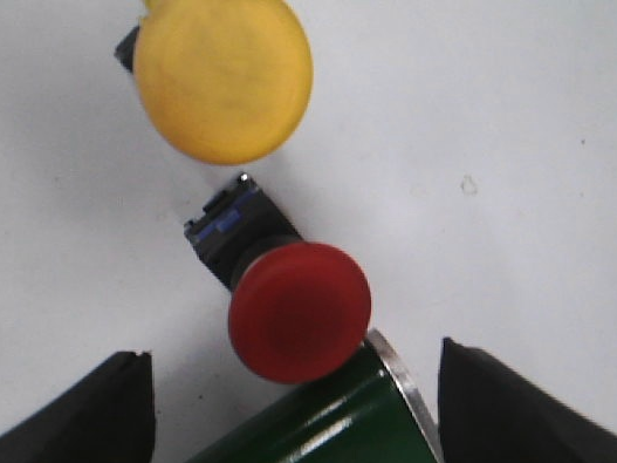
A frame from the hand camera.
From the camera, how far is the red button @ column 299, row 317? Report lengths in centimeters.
Approx. 14.5 cm.
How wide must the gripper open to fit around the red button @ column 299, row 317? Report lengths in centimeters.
Approx. 3.7 cm.
